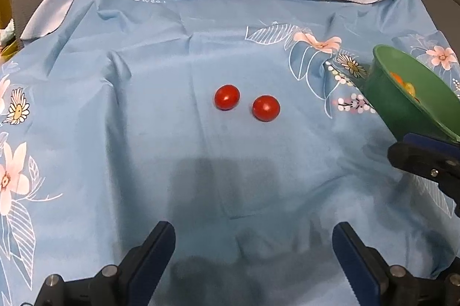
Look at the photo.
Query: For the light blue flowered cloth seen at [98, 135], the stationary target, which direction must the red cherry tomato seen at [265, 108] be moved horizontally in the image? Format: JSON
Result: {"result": "left"}
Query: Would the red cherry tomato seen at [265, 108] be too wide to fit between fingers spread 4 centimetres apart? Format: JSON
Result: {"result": false}
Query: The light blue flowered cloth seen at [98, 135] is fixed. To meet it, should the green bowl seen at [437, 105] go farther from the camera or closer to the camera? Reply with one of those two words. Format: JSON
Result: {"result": "closer"}
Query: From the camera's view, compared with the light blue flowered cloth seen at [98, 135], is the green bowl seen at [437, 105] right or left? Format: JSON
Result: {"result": "right"}
